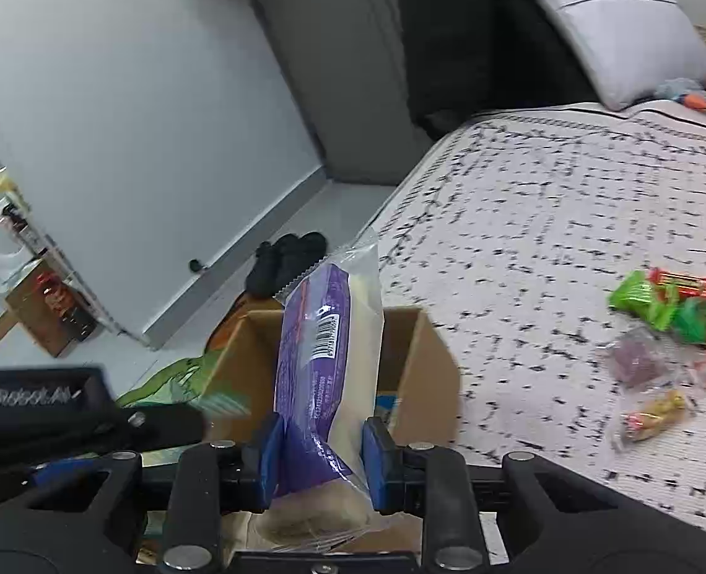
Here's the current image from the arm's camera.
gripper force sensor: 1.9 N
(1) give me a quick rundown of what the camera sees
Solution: The gripper is holding a clear plastic packet with a purple label in front of a cardboard box. To the right is a bed with a black-and-white patterned cover and some small wrapped items on it. Dark shoes sit on the floor by a pale wall in the background.
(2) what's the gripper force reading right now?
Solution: 1.9 N
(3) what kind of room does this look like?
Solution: It looks like a bedroom.
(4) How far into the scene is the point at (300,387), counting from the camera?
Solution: That's 13.7 cm.
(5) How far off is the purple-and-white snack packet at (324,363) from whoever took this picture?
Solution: Close to 13.9 cm.
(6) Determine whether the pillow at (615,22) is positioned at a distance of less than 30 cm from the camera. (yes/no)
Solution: no
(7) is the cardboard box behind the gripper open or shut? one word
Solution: Open
